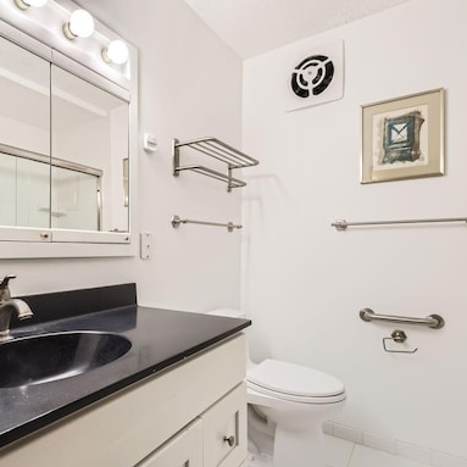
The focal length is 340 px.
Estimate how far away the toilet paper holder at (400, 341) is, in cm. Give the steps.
Edges: (382, 347), (418, 348)
Physical size ≈ 18.1 cm
Size in the image = √((418 - 382)² + (348 - 347)²) = 36 px
Distance = focal length × physical size / size in the image = 340 × 18.1 / 36 = 170.9 cm
